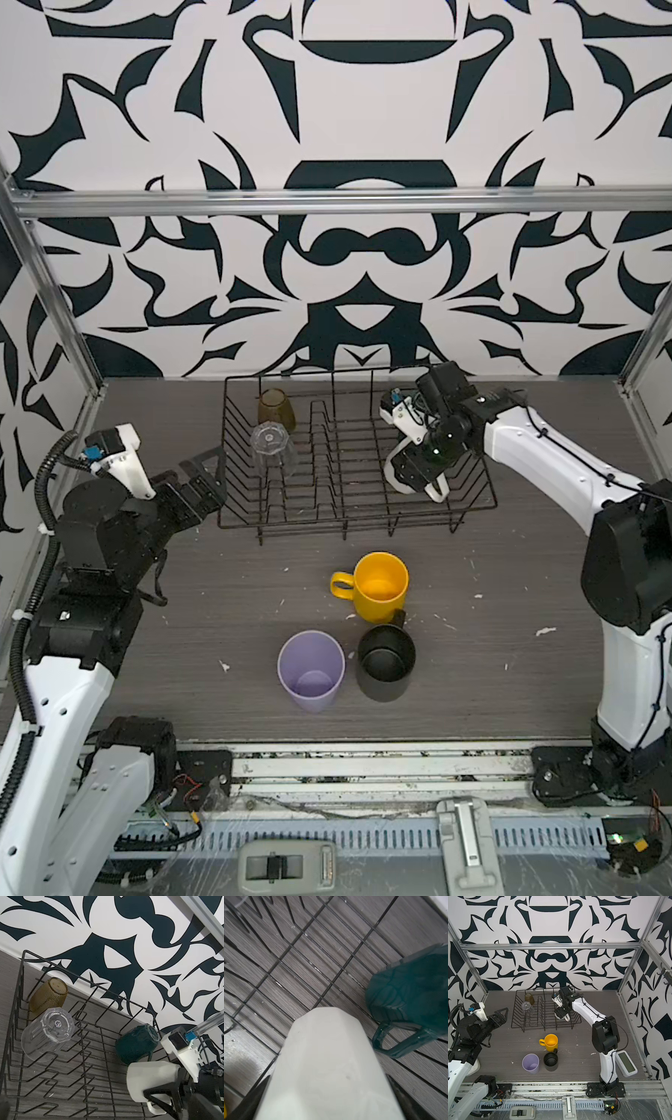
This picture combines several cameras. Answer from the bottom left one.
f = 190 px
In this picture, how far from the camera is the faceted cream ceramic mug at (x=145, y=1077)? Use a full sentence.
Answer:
The z-distance from the camera to the faceted cream ceramic mug at (x=145, y=1077) is 40.8 cm.
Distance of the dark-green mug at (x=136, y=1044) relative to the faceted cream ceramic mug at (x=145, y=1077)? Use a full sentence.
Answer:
The distance from the faceted cream ceramic mug at (x=145, y=1077) to the dark-green mug at (x=136, y=1044) is 11.5 cm.
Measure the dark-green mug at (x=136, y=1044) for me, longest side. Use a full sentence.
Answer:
The object referred to as the dark-green mug at (x=136, y=1044) is roughly 12.8 cm long.
